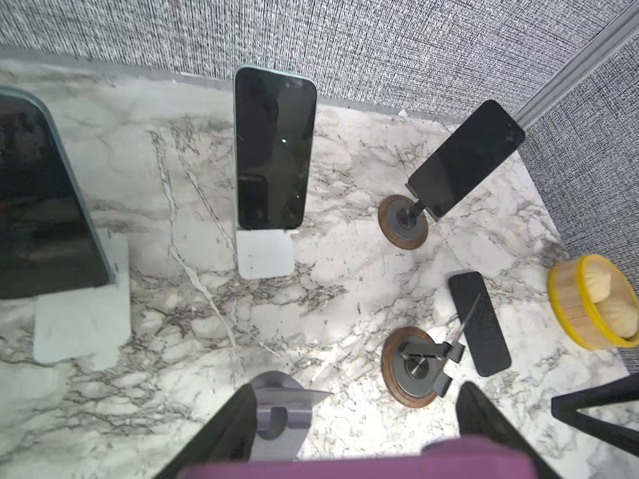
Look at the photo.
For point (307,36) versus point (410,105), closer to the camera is point (307,36).
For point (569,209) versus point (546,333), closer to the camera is point (546,333).
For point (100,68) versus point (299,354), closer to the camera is point (299,354).
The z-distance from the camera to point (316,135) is 44.9 cm.
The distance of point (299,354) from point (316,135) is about 31.8 cm.
